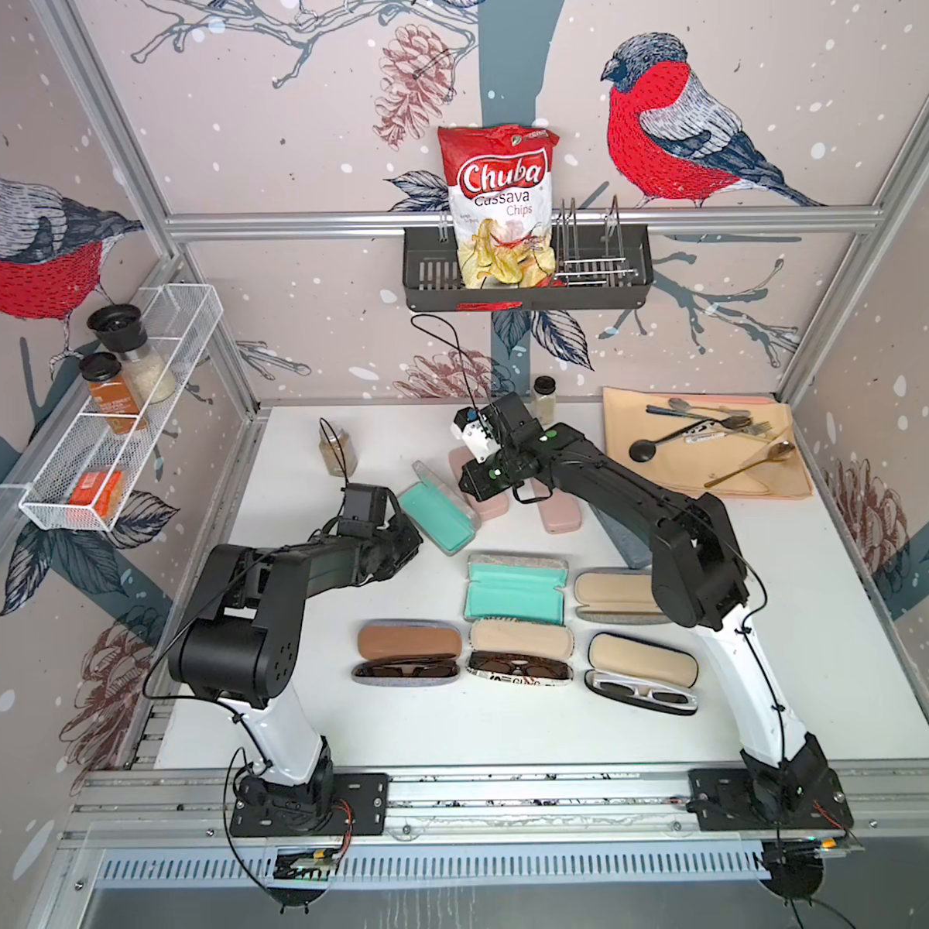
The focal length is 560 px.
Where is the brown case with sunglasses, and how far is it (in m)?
(398, 651), 0.894 m
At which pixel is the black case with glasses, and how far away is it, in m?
(632, 670), 0.847 m
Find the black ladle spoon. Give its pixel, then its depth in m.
(642, 450), 1.140 m
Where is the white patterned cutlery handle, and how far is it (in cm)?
(705, 431), 115.9 cm
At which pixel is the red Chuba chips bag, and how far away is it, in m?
(500, 178), 0.830 m
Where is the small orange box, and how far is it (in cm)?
(101, 491), 64.9 cm
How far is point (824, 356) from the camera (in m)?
1.15
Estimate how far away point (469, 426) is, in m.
0.90
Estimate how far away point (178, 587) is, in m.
1.01
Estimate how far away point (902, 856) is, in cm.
71.6
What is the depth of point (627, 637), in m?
0.86
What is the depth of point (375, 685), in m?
0.81
